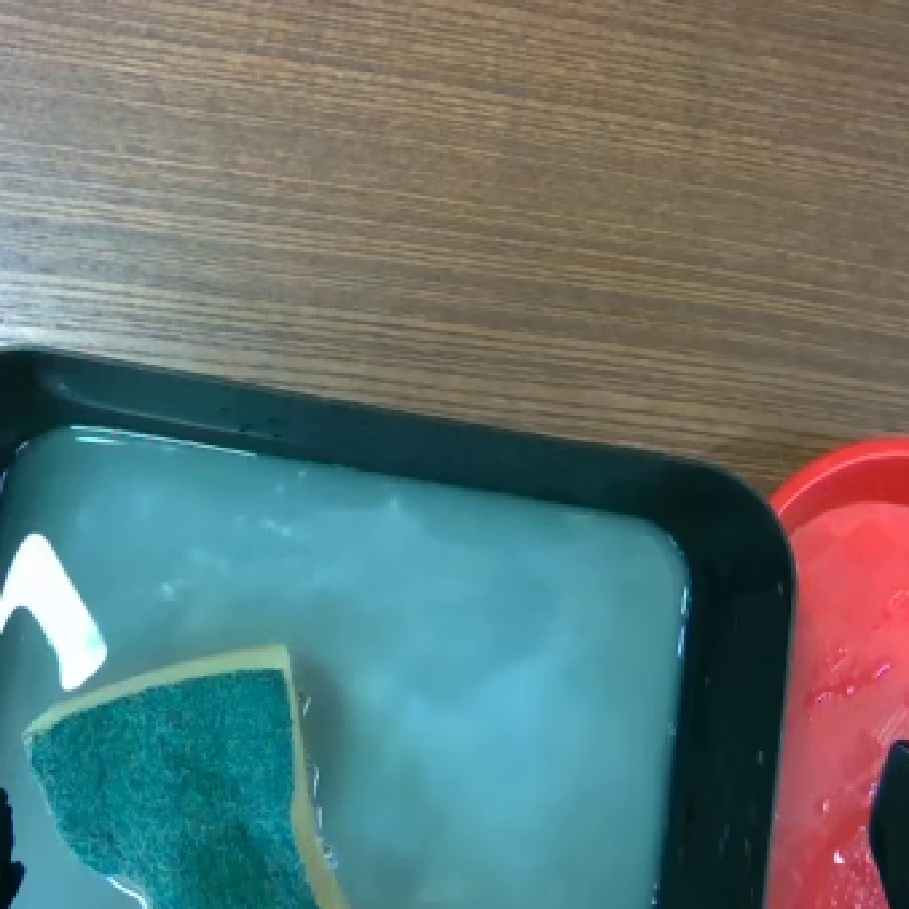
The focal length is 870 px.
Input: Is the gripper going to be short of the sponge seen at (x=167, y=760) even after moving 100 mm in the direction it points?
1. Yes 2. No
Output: 2
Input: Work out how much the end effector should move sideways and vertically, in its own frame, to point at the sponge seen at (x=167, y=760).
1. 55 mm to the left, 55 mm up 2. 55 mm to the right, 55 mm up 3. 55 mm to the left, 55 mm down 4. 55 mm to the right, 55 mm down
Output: 3
